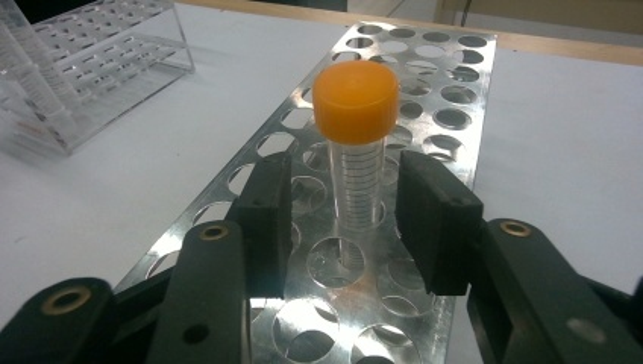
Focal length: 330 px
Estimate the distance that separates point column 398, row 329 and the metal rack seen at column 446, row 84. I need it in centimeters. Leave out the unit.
13.8
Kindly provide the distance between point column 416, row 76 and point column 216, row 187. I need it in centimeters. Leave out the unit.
12.7
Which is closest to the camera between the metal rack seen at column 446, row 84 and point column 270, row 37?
metal rack seen at column 446, row 84
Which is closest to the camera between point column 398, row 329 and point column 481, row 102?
point column 398, row 329
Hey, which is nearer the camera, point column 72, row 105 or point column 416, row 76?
point column 416, row 76
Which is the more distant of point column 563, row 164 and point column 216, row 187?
point column 563, row 164
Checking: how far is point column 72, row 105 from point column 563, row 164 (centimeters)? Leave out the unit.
38.1
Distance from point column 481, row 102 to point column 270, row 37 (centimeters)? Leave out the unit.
31.8
